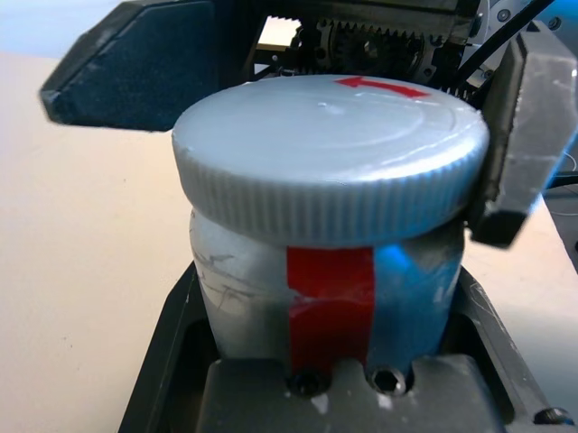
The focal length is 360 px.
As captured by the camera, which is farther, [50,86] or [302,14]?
[302,14]

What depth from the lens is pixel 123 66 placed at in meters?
0.084

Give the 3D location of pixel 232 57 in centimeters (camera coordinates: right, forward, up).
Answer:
(-1.9, 11.6, 5.3)

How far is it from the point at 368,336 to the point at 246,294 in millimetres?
24

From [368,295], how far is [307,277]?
0.45 inches

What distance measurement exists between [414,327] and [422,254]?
0.016 metres

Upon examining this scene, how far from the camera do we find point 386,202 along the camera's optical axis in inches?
2.18

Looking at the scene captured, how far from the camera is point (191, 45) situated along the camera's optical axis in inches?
3.89

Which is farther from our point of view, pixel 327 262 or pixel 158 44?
pixel 158 44

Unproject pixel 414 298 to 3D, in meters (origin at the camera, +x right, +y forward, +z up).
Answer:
(0.023, 0.066, -0.015)

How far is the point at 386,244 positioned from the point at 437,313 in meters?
0.024

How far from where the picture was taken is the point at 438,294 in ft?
0.231

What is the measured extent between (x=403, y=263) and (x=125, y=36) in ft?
0.262

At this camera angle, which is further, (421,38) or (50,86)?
(421,38)

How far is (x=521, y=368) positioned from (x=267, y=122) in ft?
0.225

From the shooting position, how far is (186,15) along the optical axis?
9.5 cm

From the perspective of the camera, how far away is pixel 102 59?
3.12 inches

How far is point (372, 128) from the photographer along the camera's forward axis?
0.213 feet

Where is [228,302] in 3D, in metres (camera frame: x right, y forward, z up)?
(-0.012, 0.071, -0.017)

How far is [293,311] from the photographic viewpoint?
0.065 metres

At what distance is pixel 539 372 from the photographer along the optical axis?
8.97 inches
